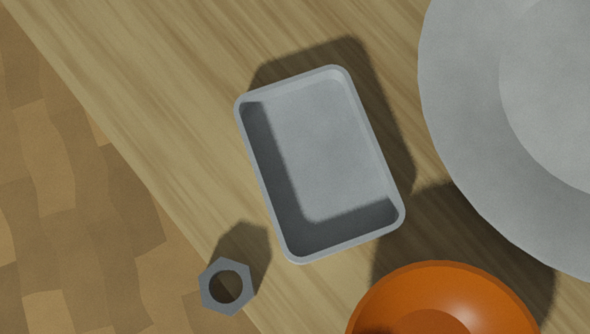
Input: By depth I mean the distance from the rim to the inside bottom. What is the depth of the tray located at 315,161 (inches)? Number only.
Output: 0.5
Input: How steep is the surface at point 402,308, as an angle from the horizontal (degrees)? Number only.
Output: 33
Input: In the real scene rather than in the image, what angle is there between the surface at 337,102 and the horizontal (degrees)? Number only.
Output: 0
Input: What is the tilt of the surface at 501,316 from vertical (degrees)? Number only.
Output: 33
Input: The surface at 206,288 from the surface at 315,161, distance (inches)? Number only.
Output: 3.4
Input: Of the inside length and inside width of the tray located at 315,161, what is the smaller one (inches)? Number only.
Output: 2.4
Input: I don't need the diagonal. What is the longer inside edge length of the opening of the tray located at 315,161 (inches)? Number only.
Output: 3.5
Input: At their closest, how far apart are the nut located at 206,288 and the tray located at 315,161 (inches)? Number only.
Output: 0.7
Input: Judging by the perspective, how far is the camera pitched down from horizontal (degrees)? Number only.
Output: 76
